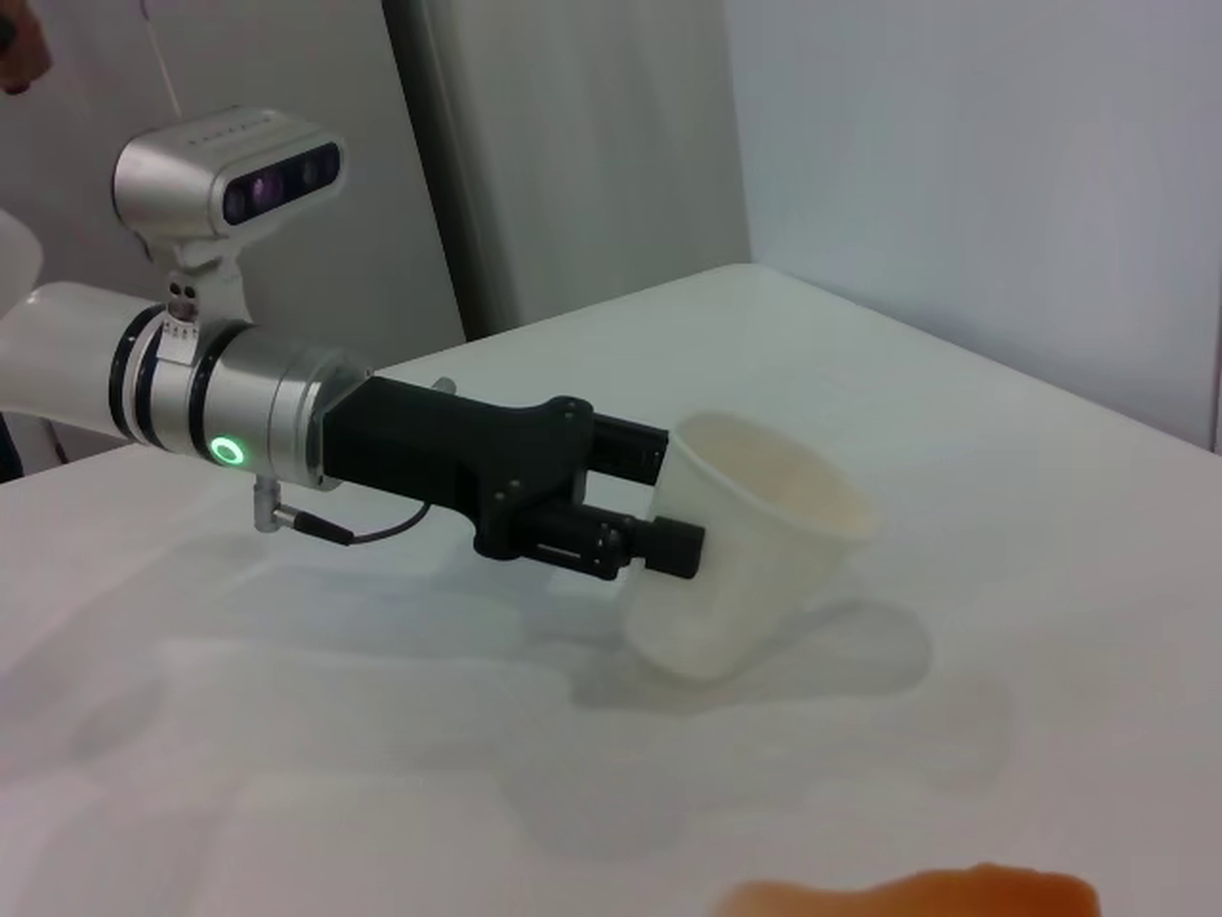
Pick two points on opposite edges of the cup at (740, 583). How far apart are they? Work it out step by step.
Real size ≈ 10.1 cm
Edge pixels: (712, 681), (784, 435)
Size in the image = √((784 - 712)² + (681 - 435)²) = 256 px
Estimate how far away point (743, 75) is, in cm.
83.0
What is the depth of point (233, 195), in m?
0.392
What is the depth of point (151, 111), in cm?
193.7
